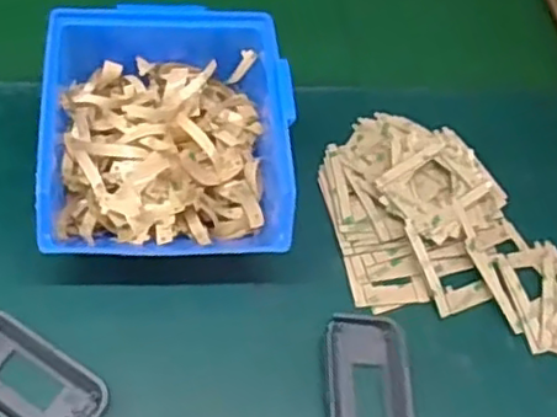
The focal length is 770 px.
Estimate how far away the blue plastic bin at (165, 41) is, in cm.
40.8
